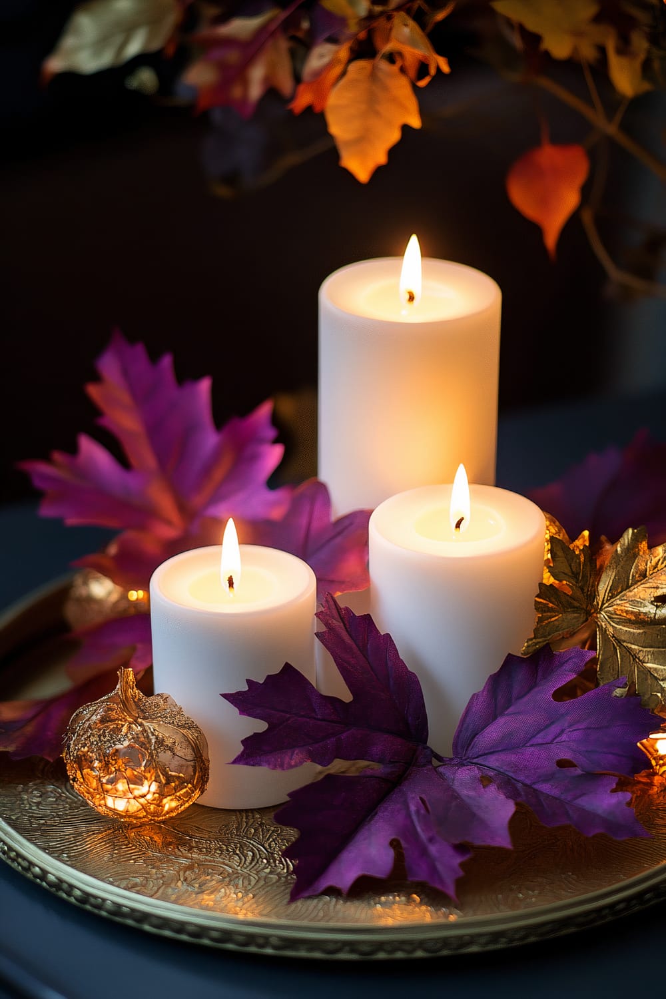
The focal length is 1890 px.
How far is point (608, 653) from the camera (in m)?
0.768
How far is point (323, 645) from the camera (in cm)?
76.9
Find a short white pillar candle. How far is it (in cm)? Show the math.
Position in the image: (231, 653)
Endpoints: (219, 547), (235, 806)
Span in pixels = √((235 - 219)² + (806 - 547)²) = 259 px
True span ≈ 10.5 cm
Distance from the camera = focal length · true span / span in pixels = 1890 · 10.5 / 259 = 76.6 cm
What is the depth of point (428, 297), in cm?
85.3
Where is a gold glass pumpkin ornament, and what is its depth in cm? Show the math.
Position in the image: (135, 753)
Endpoints: (73, 715), (201, 793)
Span in pixels = √((201 - 73)² + (793 - 715)²) = 150 px
True span ≈ 5.9 cm
Distance from the camera = focal length · true span / span in pixels = 1890 · 5.9 / 150 = 74.3 cm
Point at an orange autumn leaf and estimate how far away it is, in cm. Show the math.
Position in the image: (369, 114)
Endpoints: (353, 175), (383, 59)
Span in pixels = √((383 - 353)² + (175 - 59)²) = 120 px
True span ≈ 5.0 cm
Distance from the camera = focal length · true span / span in pixels = 1890 · 5.0 / 120 = 78.8 cm
